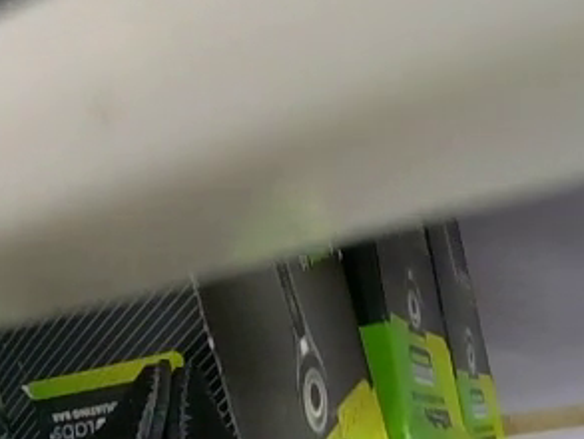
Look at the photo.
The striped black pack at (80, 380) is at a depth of 15.5 centimetres.
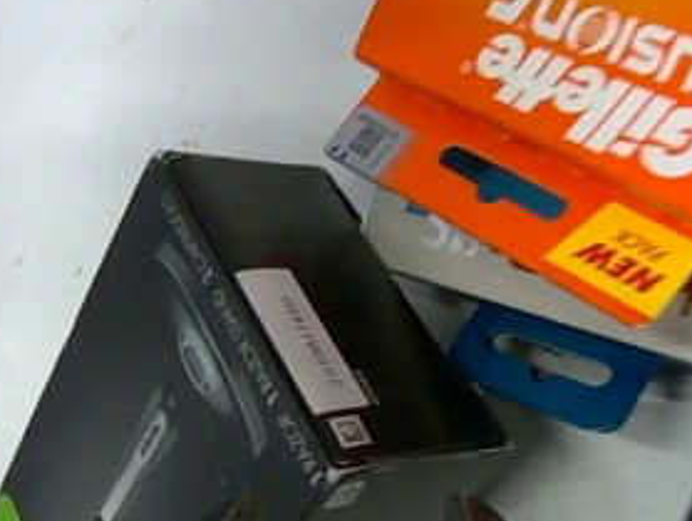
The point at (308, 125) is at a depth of 32.6 centimetres.
